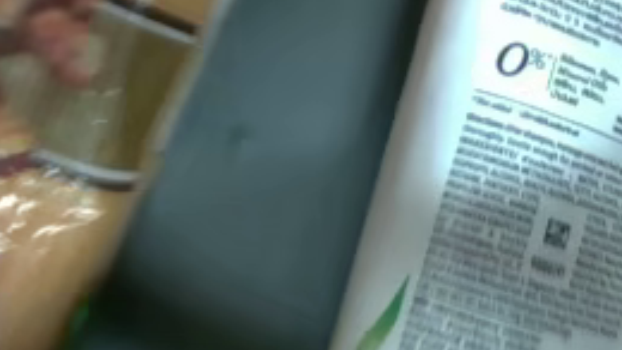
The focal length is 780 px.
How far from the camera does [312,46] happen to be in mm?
160

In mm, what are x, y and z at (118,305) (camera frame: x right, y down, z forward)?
(-39, 27, 169)

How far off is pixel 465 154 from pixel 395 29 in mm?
41

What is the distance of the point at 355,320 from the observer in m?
0.135

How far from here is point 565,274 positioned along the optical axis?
0.426 ft

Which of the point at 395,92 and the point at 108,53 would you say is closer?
the point at 108,53

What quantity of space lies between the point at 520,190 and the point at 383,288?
0.028 meters

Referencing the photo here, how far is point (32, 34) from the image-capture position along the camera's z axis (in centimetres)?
13.1

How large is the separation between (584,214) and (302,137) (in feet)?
0.198

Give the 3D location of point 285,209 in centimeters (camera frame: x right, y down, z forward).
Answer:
(-0.5, 0.7, 16.5)

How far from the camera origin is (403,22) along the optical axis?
6.21 inches

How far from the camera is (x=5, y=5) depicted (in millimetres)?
130

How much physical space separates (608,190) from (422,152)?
0.033m

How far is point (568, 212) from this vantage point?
0.129m

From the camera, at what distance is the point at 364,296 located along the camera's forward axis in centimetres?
13.4

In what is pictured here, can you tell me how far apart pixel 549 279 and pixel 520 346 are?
0.012m

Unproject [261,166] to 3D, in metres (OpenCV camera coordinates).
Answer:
(-0.010, -0.002, 0.164)

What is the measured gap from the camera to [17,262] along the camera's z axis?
0.139 metres

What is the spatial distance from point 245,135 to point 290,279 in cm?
3.2

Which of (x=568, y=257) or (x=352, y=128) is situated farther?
(x=352, y=128)
